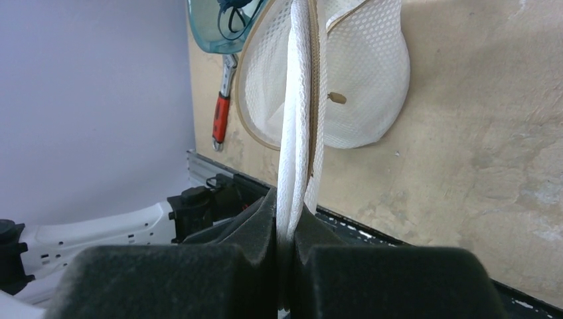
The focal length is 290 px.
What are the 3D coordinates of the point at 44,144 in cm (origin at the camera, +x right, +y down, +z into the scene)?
(-51.4, -4.2, 60.5)

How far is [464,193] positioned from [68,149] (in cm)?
74.8

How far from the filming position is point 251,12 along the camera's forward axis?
1.220ft

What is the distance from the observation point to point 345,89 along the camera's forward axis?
0.267 metres

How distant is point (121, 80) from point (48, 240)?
417 mm

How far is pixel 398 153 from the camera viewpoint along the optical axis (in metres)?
0.307

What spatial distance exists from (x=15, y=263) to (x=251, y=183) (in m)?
0.351

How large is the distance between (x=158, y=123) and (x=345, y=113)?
0.600 m

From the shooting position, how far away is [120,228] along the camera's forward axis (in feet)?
1.422

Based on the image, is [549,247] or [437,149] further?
[437,149]

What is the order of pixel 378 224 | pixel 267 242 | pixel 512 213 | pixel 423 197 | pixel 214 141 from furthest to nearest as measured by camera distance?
pixel 214 141 → pixel 378 224 → pixel 423 197 → pixel 512 213 → pixel 267 242

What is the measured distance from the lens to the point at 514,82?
220mm

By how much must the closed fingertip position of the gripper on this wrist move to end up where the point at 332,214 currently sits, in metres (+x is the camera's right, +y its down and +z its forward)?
(0.065, 0.055, 0.250)

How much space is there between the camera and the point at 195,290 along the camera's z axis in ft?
0.103

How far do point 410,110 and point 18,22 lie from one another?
72.2 centimetres

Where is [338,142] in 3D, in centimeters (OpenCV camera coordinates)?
(5.9, -2.5, 32.6)

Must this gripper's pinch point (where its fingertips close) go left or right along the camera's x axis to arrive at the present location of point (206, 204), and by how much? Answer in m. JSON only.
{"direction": "left", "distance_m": 0.138}

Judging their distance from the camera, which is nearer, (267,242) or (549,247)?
(267,242)

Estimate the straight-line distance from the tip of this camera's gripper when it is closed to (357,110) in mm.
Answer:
163

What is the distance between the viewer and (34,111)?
0.584 metres

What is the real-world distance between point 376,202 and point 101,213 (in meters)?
0.666

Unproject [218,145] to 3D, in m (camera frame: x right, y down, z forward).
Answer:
(-0.151, -0.041, 0.635)

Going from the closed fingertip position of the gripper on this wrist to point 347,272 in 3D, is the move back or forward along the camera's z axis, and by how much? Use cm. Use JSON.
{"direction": "back", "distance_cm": 11.7}

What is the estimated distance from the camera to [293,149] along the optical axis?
0.316ft

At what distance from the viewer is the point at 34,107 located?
584 mm

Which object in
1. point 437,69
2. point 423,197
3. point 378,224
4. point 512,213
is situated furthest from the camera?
point 378,224

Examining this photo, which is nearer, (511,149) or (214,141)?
(511,149)
